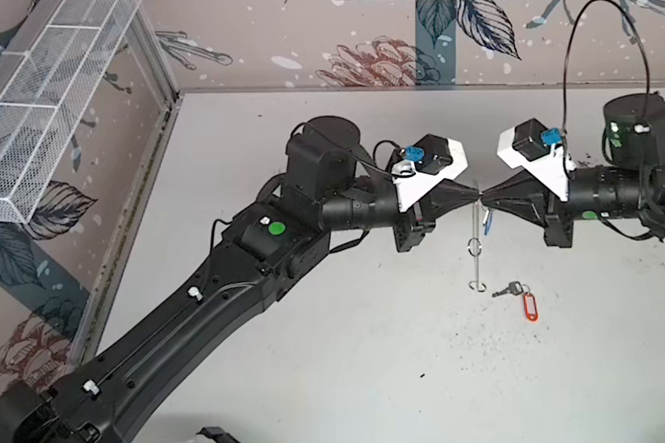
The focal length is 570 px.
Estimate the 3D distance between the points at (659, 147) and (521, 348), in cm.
47.7
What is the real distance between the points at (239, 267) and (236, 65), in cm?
82.9
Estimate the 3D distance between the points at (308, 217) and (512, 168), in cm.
21.3
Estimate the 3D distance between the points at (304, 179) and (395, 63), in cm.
74.5
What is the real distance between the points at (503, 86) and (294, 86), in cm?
47.4
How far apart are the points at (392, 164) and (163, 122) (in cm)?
82.2
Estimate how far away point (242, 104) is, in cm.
124.8
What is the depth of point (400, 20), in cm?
117.1
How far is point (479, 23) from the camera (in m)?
1.186
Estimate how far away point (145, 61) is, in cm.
121.1
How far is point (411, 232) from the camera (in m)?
0.596
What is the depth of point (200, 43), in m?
1.216
